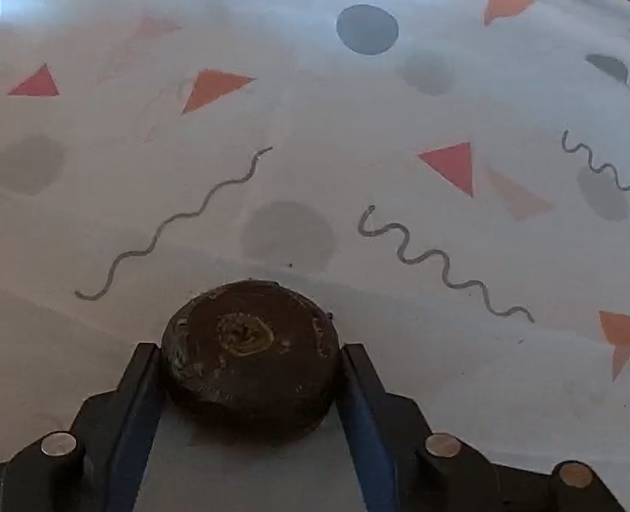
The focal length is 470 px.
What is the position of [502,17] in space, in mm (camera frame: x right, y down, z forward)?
(100, -119, 205)

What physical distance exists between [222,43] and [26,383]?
0.554ft

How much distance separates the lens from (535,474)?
78mm

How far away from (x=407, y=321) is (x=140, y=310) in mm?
80

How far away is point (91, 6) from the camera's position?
0.200 metres

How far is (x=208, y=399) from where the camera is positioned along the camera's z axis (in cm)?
10.1

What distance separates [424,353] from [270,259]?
56 millimetres

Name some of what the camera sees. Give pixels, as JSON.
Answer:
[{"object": "dark round water chestnut", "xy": [248, 362]}]

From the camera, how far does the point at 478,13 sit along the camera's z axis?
0.677 ft

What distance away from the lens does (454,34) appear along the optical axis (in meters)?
0.210

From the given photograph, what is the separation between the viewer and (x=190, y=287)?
137 millimetres

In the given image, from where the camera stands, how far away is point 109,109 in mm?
172

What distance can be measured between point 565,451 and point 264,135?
0.506 ft

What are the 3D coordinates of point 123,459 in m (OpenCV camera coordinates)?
(-0.033, 0.037, 0.074)

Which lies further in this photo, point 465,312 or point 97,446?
point 465,312

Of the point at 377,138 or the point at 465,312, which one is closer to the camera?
the point at 465,312

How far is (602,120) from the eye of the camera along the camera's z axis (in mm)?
201

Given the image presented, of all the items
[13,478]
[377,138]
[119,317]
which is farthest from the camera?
[377,138]
